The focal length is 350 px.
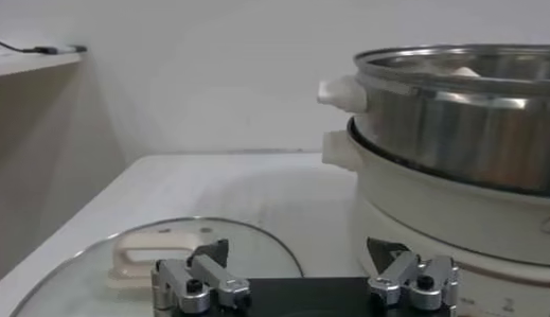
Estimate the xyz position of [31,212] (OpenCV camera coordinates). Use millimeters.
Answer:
(-595, 132, 848)

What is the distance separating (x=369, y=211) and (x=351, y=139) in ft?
0.234

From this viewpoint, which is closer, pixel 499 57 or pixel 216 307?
pixel 216 307

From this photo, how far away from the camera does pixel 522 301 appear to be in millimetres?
249

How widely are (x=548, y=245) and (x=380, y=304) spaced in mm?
163

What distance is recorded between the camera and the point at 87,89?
0.729 m

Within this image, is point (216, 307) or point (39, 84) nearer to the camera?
point (216, 307)

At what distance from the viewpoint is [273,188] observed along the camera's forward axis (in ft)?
1.909

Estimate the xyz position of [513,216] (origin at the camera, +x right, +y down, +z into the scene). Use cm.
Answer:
(16.3, 4.0, 23.5)

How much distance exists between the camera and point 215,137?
29.21 inches

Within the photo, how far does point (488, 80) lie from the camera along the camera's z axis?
0.726 feet

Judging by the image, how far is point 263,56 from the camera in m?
0.677

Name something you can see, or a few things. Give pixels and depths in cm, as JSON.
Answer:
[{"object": "steamer", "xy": [491, 124], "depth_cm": 22.5}]

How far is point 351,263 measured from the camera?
0.394 meters

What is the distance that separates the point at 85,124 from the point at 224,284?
728 mm

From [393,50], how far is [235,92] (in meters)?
0.355

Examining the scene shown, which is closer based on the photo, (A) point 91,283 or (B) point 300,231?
(A) point 91,283

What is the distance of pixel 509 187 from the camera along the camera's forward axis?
0.749ft
